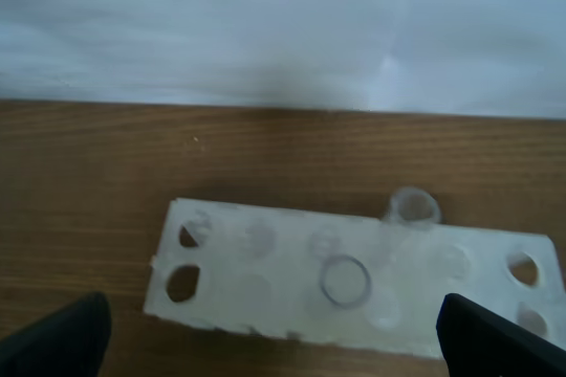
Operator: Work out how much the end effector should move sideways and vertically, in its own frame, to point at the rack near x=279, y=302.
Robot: Right: 0.1 inches and down: 1.4 inches
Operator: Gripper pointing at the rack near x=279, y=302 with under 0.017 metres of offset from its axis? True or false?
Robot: False
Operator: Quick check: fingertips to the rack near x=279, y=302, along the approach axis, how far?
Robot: 1.6 inches
